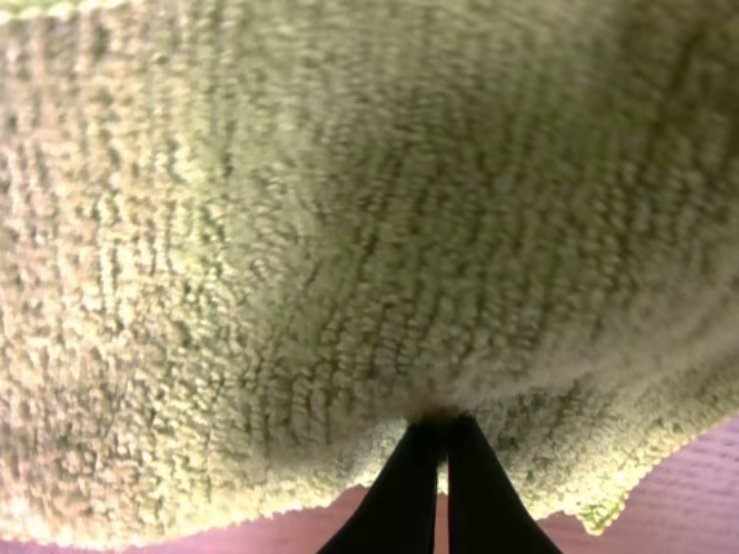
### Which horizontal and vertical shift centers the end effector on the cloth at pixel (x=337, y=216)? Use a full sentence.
The end effector points straight at the cloth at pixel (x=337, y=216) after shifting 0.5 inches left and 2.0 inches up.

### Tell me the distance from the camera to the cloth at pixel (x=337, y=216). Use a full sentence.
The camera is separated from the cloth at pixel (x=337, y=216) by 2.6 inches.

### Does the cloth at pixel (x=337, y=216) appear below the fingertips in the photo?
No.

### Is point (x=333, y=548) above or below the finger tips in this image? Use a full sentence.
In the image, point (x=333, y=548) is below the finger tips.

